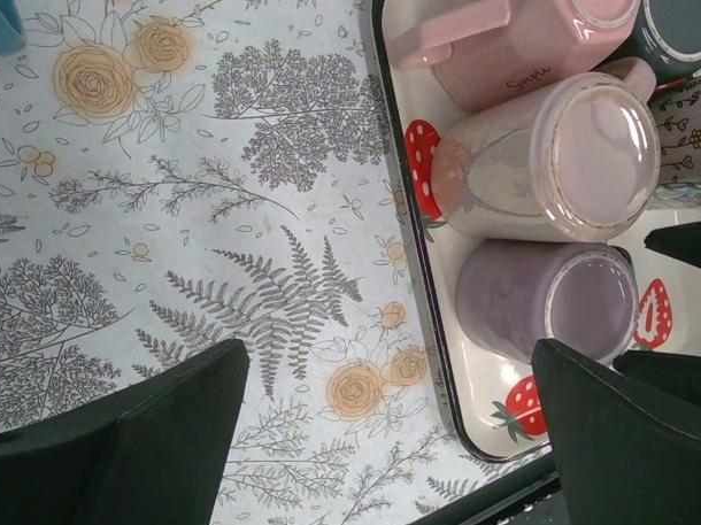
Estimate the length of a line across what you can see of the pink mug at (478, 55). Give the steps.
Actual size ≈ 12.0 cm
Edges: (391, 55), (607, 55)
Size in pixels = 607 - 391 = 216 px
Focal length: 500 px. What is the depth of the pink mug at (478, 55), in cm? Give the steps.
Distance = focal length · actual size / size in pixels = 500 · 12.0 / 216 = 27.8 cm
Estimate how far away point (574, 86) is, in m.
0.237
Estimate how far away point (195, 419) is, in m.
0.110
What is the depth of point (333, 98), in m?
0.312
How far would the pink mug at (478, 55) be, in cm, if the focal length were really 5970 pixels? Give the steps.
Distance = focal length · actual size / size in pixels = 5970 · 12.0 / 216 = 331.7 cm
